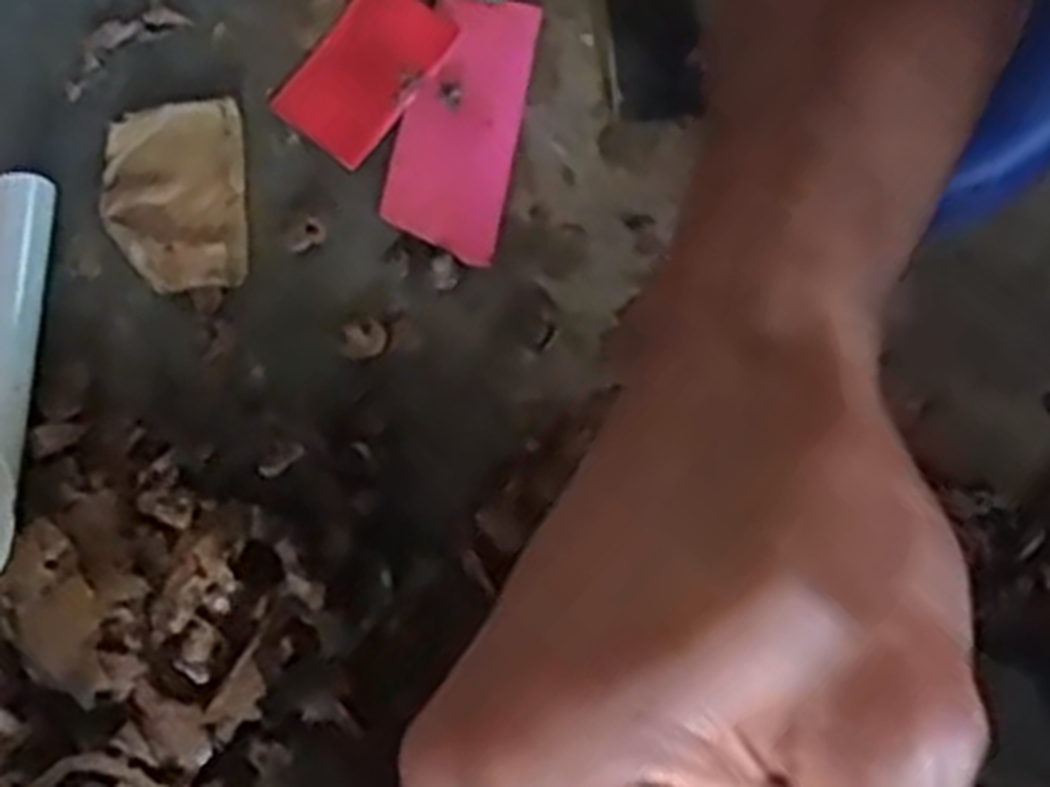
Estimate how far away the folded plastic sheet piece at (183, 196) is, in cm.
55.0
